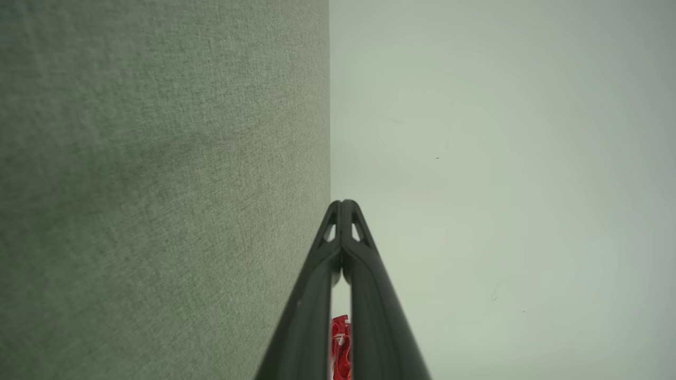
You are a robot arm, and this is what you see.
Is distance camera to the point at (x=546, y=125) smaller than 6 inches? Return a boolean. false
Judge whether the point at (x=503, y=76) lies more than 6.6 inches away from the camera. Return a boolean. true
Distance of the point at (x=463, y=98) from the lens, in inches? Looks like 14.7 inches.
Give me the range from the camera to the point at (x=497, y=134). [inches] Its depth is about 15.0 inches.
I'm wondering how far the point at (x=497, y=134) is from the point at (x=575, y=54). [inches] Roughly 5.5 inches in a straight line.
